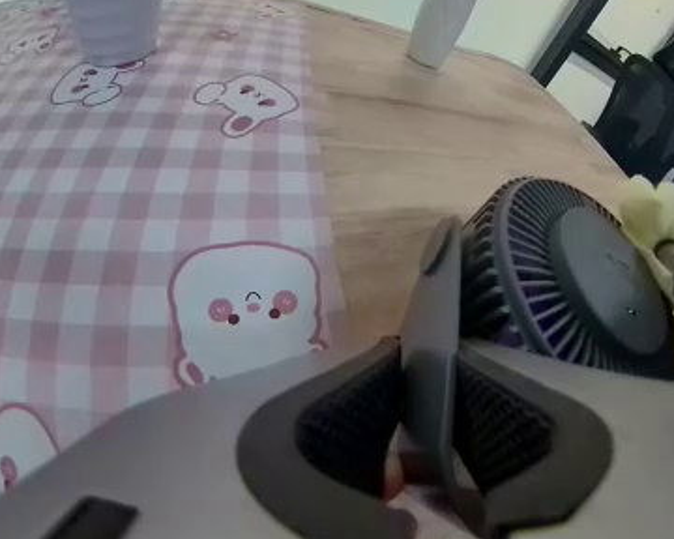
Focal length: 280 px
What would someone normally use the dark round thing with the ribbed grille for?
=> It looks like a small fan, which is used to blow air and keep someone cool.
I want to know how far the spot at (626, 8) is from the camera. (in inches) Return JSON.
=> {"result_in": 17.8}
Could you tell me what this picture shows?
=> A dark gripper is over a wooden table beside a small dark fan, with a pink and white checked cloth printed with cartoon characters covering the left side.
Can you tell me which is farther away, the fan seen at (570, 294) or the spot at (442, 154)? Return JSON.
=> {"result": "spot at (442, 154)"}
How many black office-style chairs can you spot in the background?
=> One
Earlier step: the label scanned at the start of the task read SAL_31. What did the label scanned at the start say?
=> SAL_31
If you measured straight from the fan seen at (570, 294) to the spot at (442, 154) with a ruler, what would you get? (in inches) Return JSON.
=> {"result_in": 7.9}
